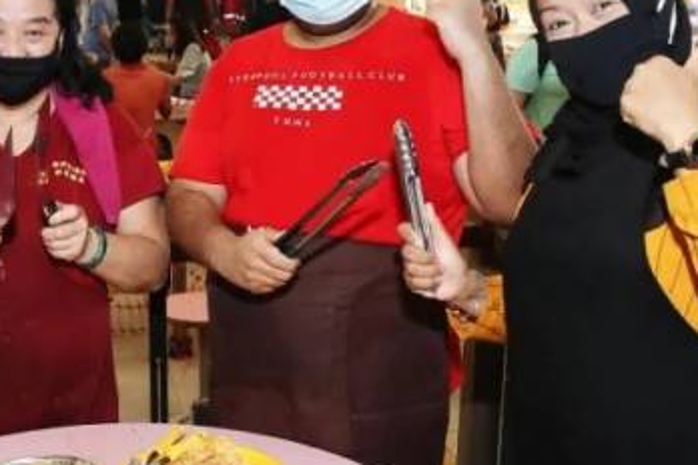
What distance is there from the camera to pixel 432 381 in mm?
2250

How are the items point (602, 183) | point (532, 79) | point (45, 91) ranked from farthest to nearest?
point (532, 79), point (45, 91), point (602, 183)

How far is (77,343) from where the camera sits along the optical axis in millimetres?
2083

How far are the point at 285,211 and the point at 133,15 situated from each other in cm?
884

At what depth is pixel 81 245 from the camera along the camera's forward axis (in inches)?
75.6

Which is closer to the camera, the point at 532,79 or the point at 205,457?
the point at 205,457

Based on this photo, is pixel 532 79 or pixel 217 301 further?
pixel 532 79

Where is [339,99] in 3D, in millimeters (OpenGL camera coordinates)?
(-22, 278, -2158)

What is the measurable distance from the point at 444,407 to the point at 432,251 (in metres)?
0.57

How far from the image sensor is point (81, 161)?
6.89 feet

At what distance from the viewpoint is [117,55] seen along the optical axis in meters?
5.92

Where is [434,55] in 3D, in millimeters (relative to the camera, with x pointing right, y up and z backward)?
(172, 372, -2201)

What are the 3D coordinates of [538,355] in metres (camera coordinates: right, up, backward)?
(0.32, -0.21, -1.89)

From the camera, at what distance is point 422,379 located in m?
2.24

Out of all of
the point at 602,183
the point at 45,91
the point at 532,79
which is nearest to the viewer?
the point at 602,183

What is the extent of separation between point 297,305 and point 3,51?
2.64ft

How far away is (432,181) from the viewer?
7.24 ft

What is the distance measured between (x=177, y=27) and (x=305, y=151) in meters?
8.40

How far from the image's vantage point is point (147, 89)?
18.9ft

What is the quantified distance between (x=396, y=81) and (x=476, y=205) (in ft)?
1.00

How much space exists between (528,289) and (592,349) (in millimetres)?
158

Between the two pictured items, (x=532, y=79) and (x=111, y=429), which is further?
(x=532, y=79)

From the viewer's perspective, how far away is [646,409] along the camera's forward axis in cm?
174
